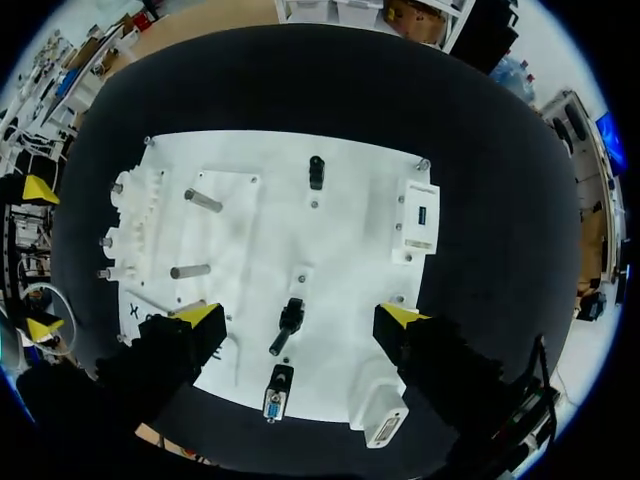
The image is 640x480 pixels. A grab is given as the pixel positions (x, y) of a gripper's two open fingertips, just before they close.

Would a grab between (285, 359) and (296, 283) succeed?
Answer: Yes

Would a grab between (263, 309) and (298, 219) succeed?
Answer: No

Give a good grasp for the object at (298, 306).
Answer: [[265, 315], [317, 326]]

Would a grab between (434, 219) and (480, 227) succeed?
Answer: No

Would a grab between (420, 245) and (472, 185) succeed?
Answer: No

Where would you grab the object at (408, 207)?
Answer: [[379, 211], [440, 223]]

